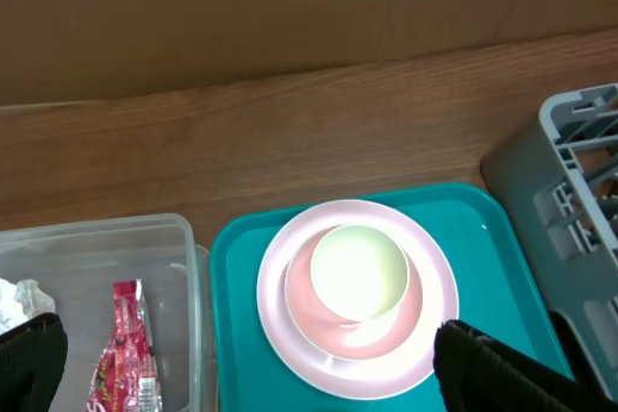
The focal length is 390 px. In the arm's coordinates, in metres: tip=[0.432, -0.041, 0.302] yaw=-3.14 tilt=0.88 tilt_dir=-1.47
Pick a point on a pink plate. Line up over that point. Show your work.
Pink plate: at (376, 378)
Where the gripper would land: (285, 360)
Gap right in the picture ≈ 0.080 m
Gap up in the picture ≈ -0.013 m
Picture right, in the arm's axes = (cos(yaw), sin(yaw)) = (cos(-3.14), sin(-3.14)) = (-1.000, -0.002)
Picture up, in the arm's axes = (-sin(yaw), cos(yaw)) = (0.002, -1.000)
Move = gap right × picture right + gap up × picture up = 0.080 × (-1.000, -0.002) + (-0.013) × (0.002, -1.000) = (-0.080, 0.013) m
Target = tip + move = (0.432, -0.041) + (-0.080, 0.013) = (0.352, -0.028) m
Distance to move = √((-0.080)² + 0.013²) = 0.081 m
Lined up before the move (within 0.02 m)? 0.081 ≥ 0.02, so no
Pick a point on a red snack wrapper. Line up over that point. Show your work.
Red snack wrapper: at (125, 389)
Where the gripper would land: (285, 360)
Gap right in the picture ≈ -0.149 m
Gap up in the picture ≈ -0.027 m
Picture right, in the arm's axes = (cos(yaw), sin(yaw)) = (cos(-3.14), sin(-3.14)) = (-1.000, -0.002)
Picture up, in the arm's axes = (-sin(yaw), cos(yaw)) = (0.002, -1.000)
Move = gap right × picture right + gap up × picture up = -0.149 × (-1.000, -0.002) + (-0.027) × (0.002, -1.000) = (0.149, 0.027) m
Target = tip + move = (0.432, -0.041) + (0.149, 0.027) = (0.581, -0.014) m
Distance to move = √(0.149² + 0.027²) = 0.151 m
Lined up before the move (within 0.02 m)? 0.151 ≥ 0.02, so no
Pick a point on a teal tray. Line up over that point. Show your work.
Teal tray: at (456, 211)
Where the gripper would land: (285, 360)
Gap right in the picture ≈ 0.181 m
Gap up in the picture ≈ 0.146 m
Picture right, in the arm's axes = (cos(yaw), sin(yaw)) = (cos(-3.14), sin(-3.14)) = (-1.000, -0.002)
Picture up, in the arm's axes = (-sin(yaw), cos(yaw)) = (0.002, -1.000)
Move = gap right × picture right + gap up × picture up = 0.181 × (-1.000, -0.002) + 0.146 × (0.002, -1.000) = (-0.181, -0.146) m
Target = tip + move = (0.432, -0.041) + (-0.181, -0.146) = (0.251, -0.187) m
Distance to move = √((-0.181)² + (-0.146)²) = 0.233 m
Lined up before the move (within 0.02 m)? 0.233 ≥ 0.02, so no
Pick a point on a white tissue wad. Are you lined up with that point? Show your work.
White tissue wad: at (6, 304)
Where the gripper would land: (285, 360)
Gap right in the picture ≈ -0.260 m
Gap up in the picture ≈ 0.045 m
Picture right, in the arm's axes = (cos(yaw), sin(yaw)) = (cos(-3.14), sin(-3.14)) = (-1.000, -0.002)
Picture up, in the arm's axes = (-sin(yaw), cos(yaw)) = (0.002, -1.000)
Move = gap right × picture right + gap up × picture up = -0.260 × (-1.000, -0.002) + 0.045 × (0.002, -1.000) = (0.260, -0.044) m
Target = tip + move = (0.432, -0.041) + (0.260, -0.044) = (0.692, -0.085) m
Distance to move = √(0.260² + (-0.044)²) = 0.264 m
Lined up (within 0.02 m)? 0.264 ≥ 0.02, so no
